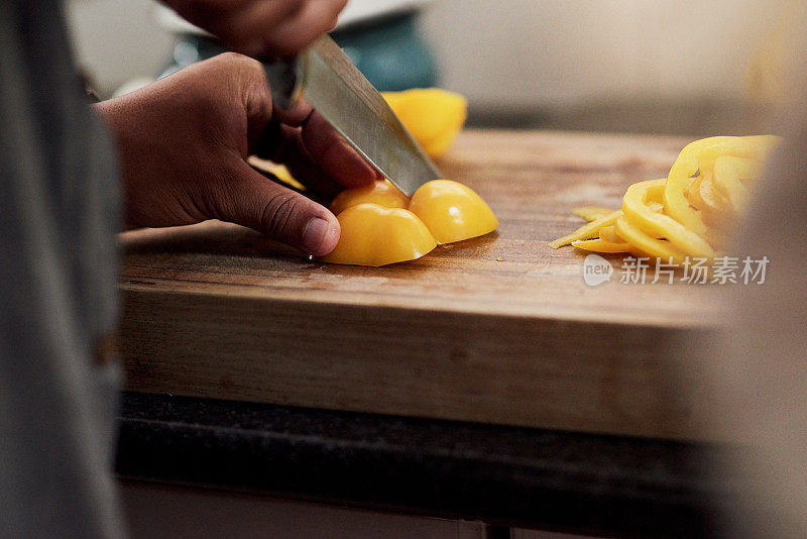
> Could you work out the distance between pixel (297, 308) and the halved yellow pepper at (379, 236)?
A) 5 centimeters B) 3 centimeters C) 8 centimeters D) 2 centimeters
C
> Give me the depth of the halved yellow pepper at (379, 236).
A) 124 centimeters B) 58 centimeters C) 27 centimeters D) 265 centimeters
B
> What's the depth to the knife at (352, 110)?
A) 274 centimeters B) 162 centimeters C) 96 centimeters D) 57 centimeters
D
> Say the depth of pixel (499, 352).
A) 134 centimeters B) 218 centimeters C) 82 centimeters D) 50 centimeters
D
